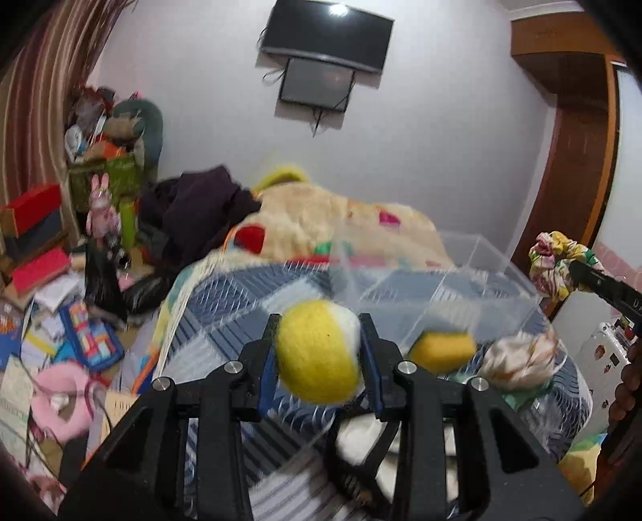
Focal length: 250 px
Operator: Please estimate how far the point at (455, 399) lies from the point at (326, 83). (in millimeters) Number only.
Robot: 1506
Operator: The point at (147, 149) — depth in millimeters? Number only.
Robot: 1112
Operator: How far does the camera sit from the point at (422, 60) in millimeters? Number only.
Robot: 1124
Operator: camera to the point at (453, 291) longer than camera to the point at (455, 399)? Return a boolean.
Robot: true
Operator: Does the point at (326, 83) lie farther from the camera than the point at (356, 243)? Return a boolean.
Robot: true
